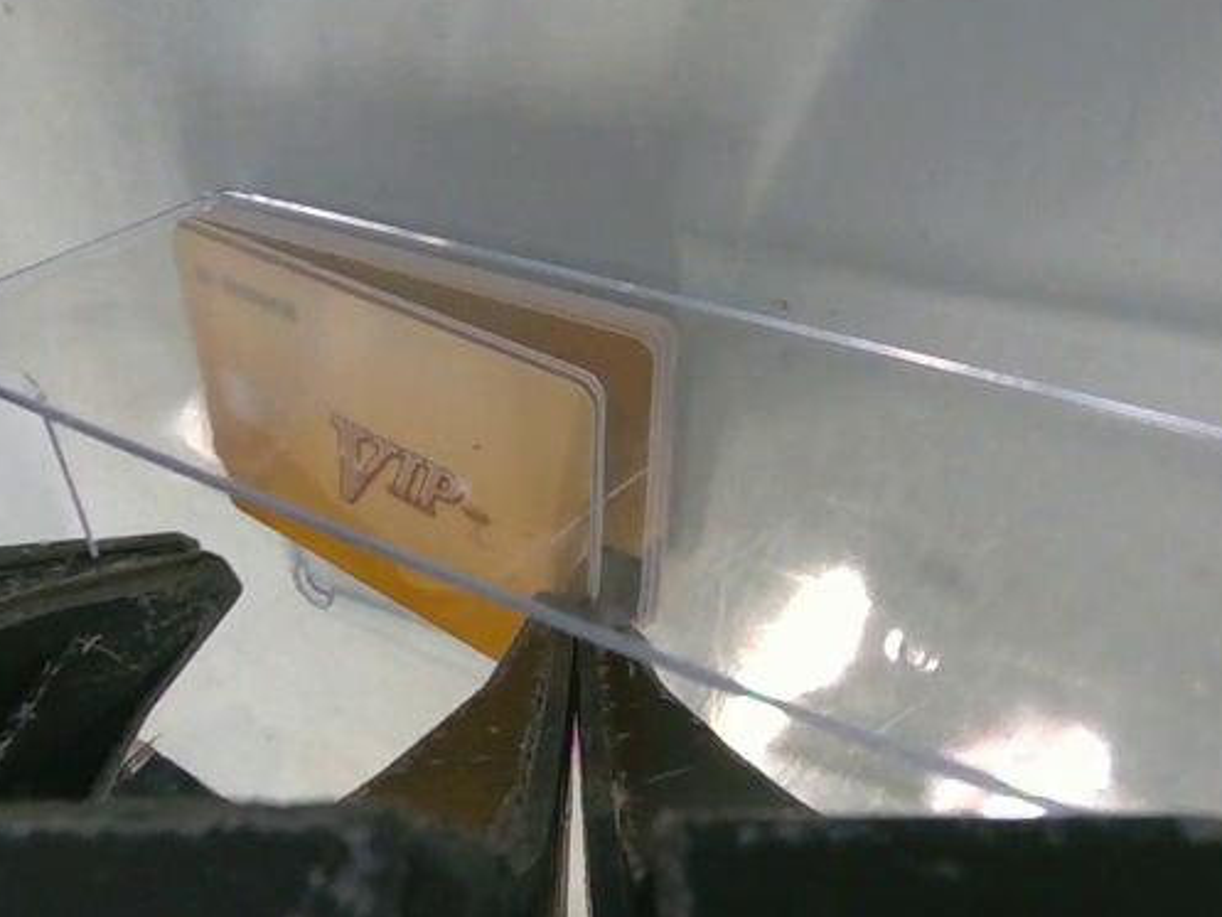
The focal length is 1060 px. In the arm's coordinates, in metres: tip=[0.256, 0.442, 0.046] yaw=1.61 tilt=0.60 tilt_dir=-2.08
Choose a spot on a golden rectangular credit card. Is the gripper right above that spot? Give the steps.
Golden rectangular credit card: pixel (414, 431)
Where the gripper would land: (645, 542)
Gap right in the image ≈ -0.031 m
Gap up in the image ≈ 0.019 m
Image right, in the arm's axes = (cos(yaw), sin(yaw)) = (cos(1.61), sin(1.61)) = (-0.039, 0.999)
Image up, in the arm's axes = (-sin(yaw), cos(yaw)) = (-0.999, -0.039)
Move = gap right · image right + gap up · image up = -0.031 · (-0.039, 0.999) + 0.019 · (-0.999, -0.039) = (-0.018, -0.032) m
New position = tip + move = (0.256, 0.442) + (-0.018, -0.032) = (0.238, 0.410) m
Distance to move = √((-0.018)² + (-0.032)²) = 0.037 m
Lined up (within 0.02 m)? 0.037 ≥ 0.02, so no
